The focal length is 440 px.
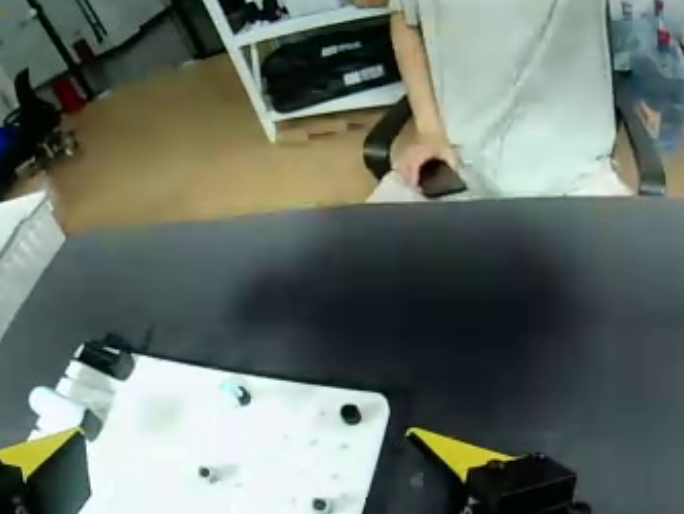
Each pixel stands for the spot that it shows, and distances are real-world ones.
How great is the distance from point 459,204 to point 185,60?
4.013 m

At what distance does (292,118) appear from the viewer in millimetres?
2180

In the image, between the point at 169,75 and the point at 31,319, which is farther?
the point at 169,75

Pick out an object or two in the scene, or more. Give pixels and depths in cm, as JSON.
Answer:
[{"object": "case", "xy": [54, 408], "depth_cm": 28.0}]

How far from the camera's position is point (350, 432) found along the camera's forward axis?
25.7cm

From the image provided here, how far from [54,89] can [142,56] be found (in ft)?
3.472

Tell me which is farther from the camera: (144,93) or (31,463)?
(144,93)

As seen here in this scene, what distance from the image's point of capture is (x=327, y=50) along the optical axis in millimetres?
1848

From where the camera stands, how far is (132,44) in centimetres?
345.4

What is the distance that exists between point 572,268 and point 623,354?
0.272ft

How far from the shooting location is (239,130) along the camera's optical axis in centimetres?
230.8

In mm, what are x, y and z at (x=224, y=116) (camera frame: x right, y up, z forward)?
(-694, 880, 2524)

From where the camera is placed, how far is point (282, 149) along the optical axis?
6.709 ft

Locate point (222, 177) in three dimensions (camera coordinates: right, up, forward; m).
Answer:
(-0.558, 0.383, 2.000)

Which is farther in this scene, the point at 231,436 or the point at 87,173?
the point at 87,173

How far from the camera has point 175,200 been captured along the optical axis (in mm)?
1978

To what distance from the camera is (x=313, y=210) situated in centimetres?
43.1

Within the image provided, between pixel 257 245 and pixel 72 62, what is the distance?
14.509 feet
